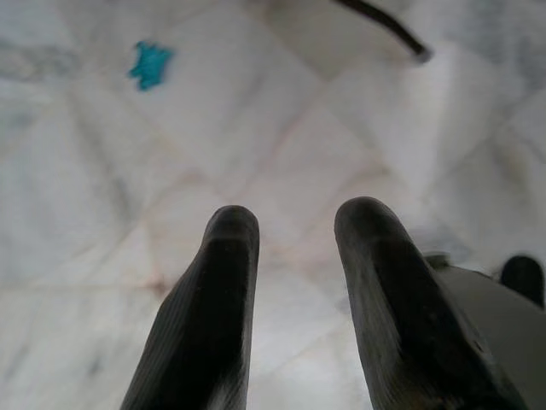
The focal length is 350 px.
**Is the pale tiled floor at (281, 128) at less than 40in from the camera?**
yes

**checking depth order, pixel (53, 218) or pixel (396, 26) nearer the camera?**
pixel (396, 26)

**Pixel (396, 26) is how far from the pale tiled floor at (281, 128)? [inches] Number only.**
10.2

**In this picture, how far from the camera is pixel (304, 296)? [inches] Number only.**
25.5

**Pixel (289, 125) and pixel (304, 296): distance? [inches] Number only.**
12.8

**Could you work out the distance between pixel (148, 171) and pixel (53, 218)? [inches] Number only.**
10.5

**Work out how far pixel (148, 171) is from the camera's viewpoint. [inches] Number only.**
27.1

